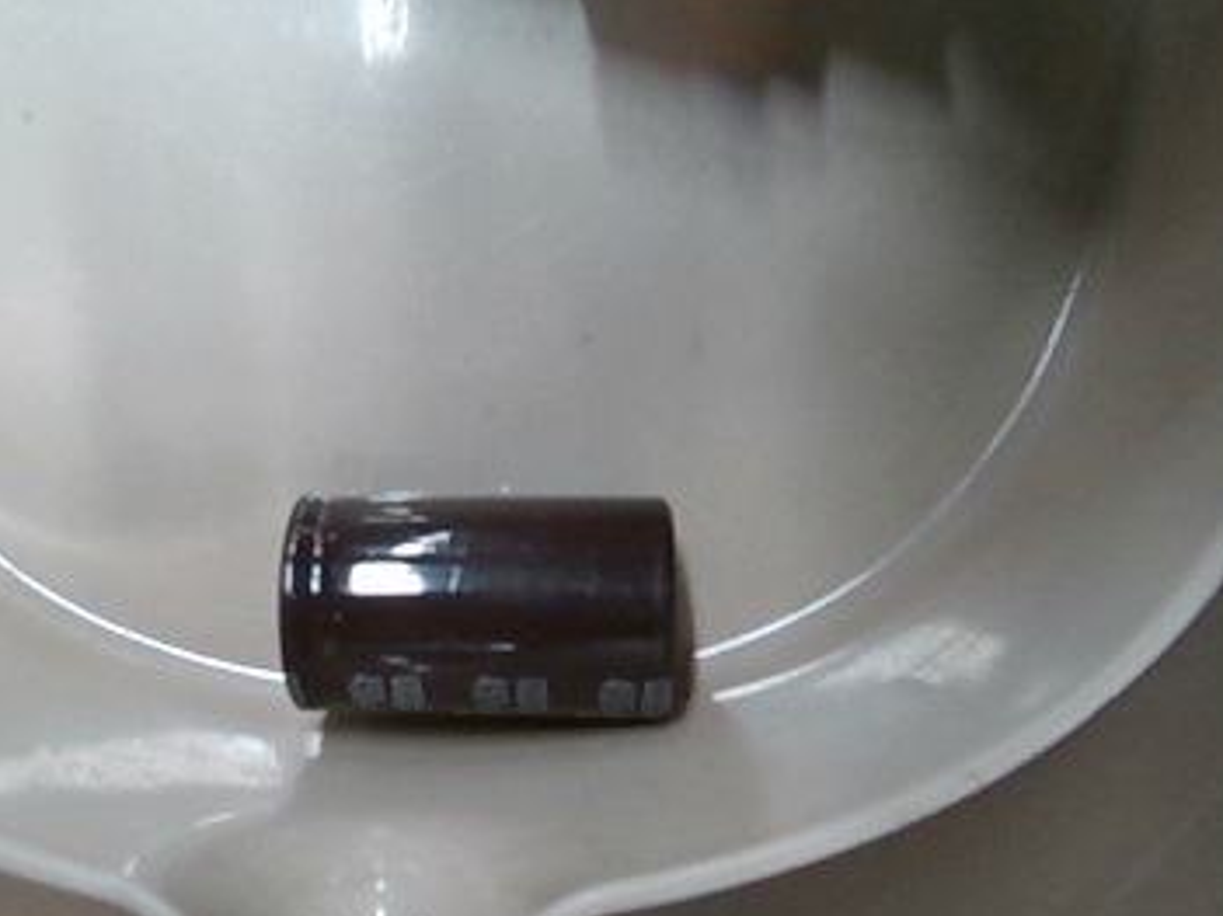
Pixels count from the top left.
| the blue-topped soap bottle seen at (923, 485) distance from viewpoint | blue-topped soap bottle not found |
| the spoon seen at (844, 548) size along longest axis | spoon not found |
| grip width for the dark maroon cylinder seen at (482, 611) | 3.0 cm |
